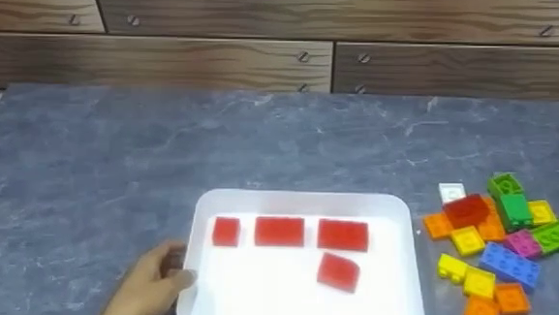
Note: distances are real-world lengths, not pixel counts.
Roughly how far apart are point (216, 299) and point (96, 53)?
1.474 ft

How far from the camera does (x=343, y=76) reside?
0.844 m

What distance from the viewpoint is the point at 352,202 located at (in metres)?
0.692

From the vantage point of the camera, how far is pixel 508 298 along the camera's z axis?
0.627 meters

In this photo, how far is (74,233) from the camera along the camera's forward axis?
709mm

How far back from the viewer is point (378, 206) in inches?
26.82

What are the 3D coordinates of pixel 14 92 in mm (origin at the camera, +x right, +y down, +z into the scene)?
(-450, -112, 888)

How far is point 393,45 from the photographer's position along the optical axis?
30.96 inches

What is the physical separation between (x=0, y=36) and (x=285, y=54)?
457mm

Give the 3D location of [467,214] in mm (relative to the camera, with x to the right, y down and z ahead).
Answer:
(244, 73, 691)

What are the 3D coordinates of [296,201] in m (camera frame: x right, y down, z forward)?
(0.023, 0.056, 0.701)

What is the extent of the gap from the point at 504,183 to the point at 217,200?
0.386 metres

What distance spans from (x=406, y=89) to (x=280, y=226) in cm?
32.9

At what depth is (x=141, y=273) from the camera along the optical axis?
0.582m

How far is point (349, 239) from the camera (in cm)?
67.6

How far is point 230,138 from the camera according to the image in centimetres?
80.3
